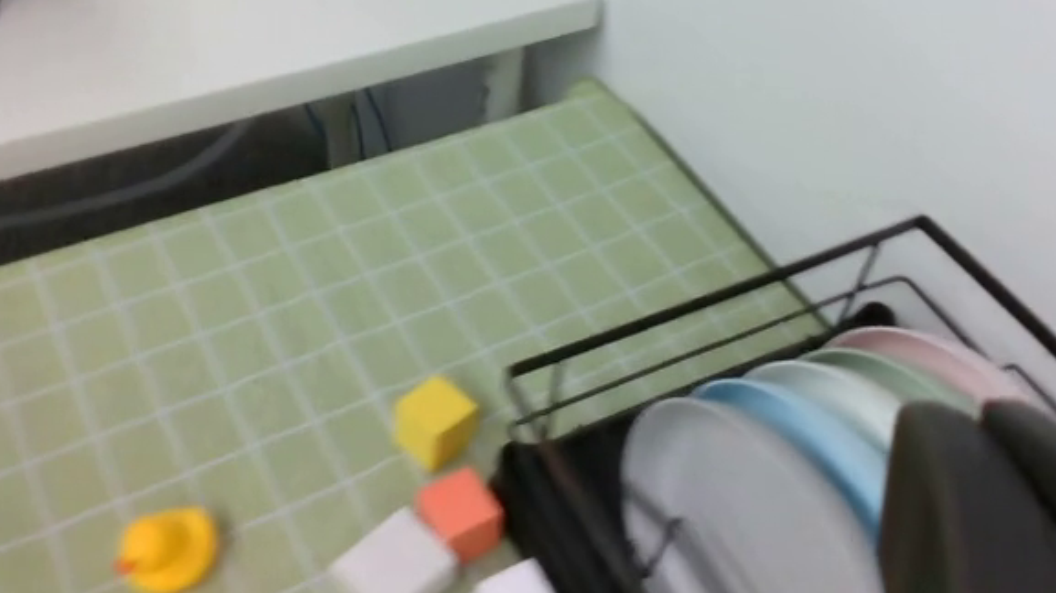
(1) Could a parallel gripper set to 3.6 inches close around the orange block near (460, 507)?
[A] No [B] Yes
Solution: [B] Yes
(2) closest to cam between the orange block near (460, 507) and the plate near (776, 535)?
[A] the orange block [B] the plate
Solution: [B] the plate
